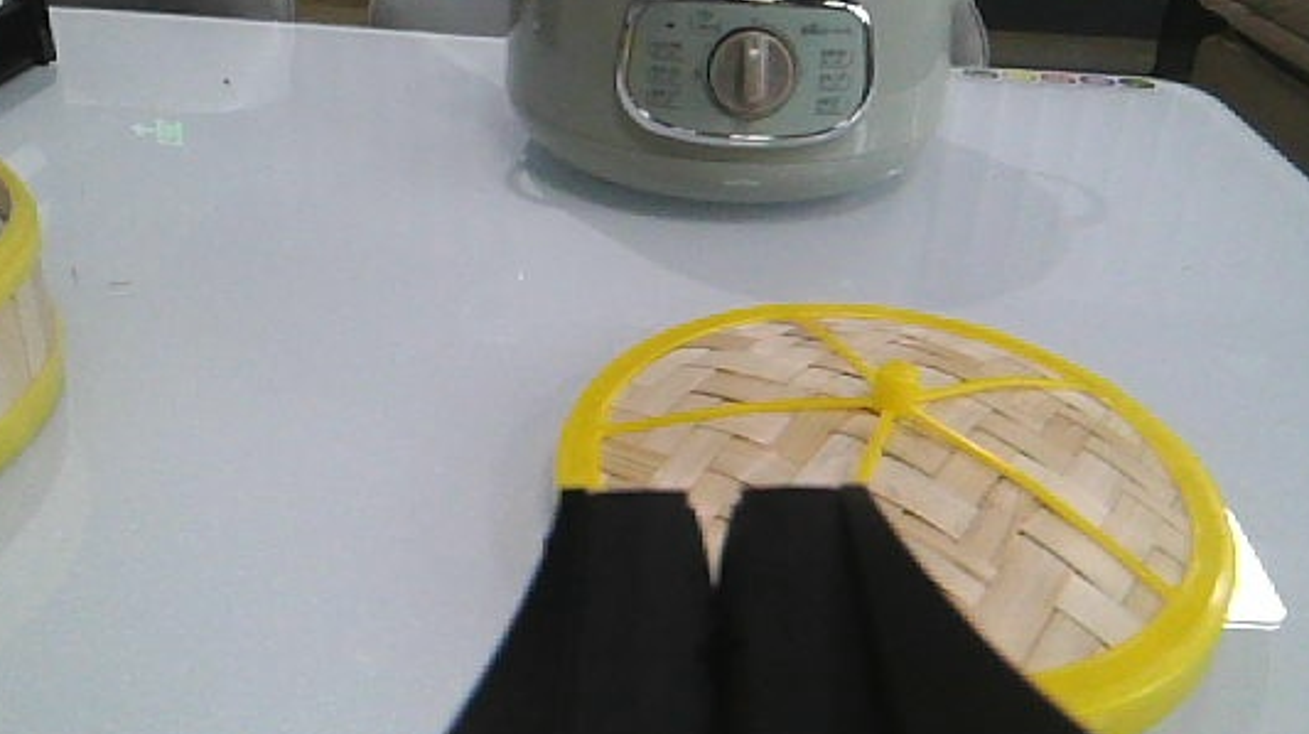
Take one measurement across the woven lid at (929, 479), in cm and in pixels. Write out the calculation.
Physical span ≈ 21.7 cm
Opposite edges: (633, 349), (1225, 609)
Apparent span = √((1225 − 633)² + (609 − 349)²) = 647 px
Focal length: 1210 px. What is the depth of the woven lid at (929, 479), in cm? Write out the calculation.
Distance = focal length × physical span / apparent span = 1210 × 21.7 / 647 = 40.6 cm
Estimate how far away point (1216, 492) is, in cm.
40.8
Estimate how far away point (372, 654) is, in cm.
34.6
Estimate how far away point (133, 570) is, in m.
0.370
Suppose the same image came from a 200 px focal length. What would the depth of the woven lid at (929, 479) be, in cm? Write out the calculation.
Distance = focal length × physical span / apparent span = 200 × 21.7 / 647 = 6.7 cm
